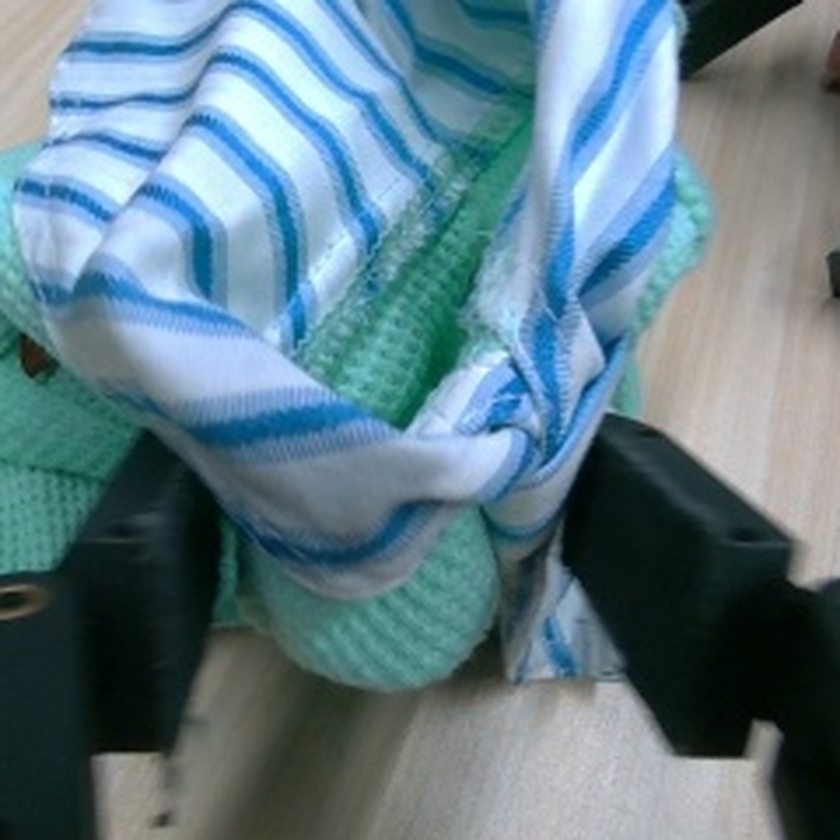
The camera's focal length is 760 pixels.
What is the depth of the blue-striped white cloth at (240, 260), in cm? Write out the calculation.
Real size ≈ 7.2 cm
Edge pixels: (14, 211), (626, 344)
Size in the image = sqrt((626 - 14)^2 + (344 - 211)^2) = 626 px
Distance = focal length * real size / size in the image = 760 * 7.2 / 626 = 8.7 cm
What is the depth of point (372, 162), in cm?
8.9
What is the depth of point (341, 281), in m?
0.089
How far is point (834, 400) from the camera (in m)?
0.177
